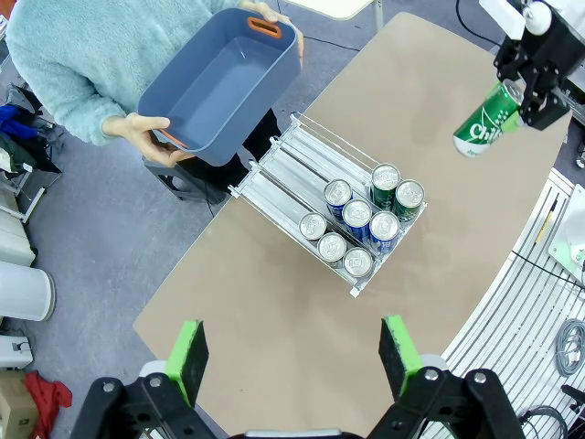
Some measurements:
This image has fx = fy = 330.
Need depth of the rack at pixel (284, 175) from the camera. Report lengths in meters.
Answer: That's 0.763m.
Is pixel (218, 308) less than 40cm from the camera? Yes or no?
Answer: No.
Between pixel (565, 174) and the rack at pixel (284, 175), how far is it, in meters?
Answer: Around 1.729m.
